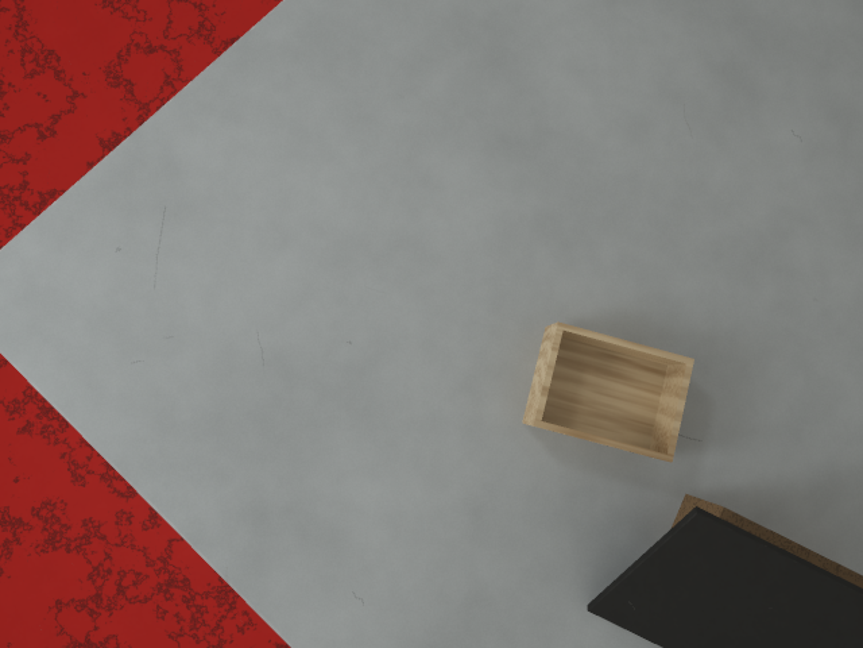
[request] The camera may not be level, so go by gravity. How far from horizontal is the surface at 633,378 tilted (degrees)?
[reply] Approx. 0°
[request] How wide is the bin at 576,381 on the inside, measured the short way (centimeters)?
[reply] Approx. 4.5 centimetres
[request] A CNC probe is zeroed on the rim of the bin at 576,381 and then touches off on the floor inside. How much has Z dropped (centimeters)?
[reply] Approx. 2.2 centimetres
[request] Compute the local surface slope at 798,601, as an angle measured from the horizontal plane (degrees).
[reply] Approx. 43°
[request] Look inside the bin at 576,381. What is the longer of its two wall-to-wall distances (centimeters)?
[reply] Approx. 6.3 centimetres
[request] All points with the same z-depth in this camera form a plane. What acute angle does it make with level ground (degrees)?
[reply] Approx. 7°
